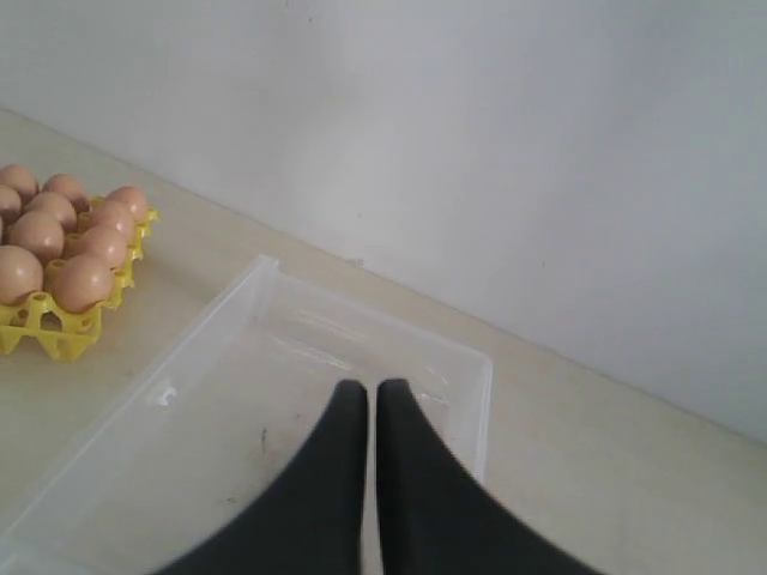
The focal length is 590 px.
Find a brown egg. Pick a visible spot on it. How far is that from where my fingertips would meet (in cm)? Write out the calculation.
Where the fingertips would meet: pixel (378, 418), depth ~ 12.0 cm
Brown egg: pixel (19, 266), depth ~ 46.6 cm
Ahead = object depth - fingertip depth = 46.6 - 12.0 = 34.6 cm
Right of the fingertips ~ -28.2 cm
Down from the fingertips ~ -2.8 cm
Total distance = sqrt(ahead**2 + right**2 + down**2) = sqrt(34.6**2 + (-28.2)**2 + (-2.8)**2) = 44.7 cm
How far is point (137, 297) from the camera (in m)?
0.575
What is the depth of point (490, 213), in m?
0.651
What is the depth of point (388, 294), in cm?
72.3
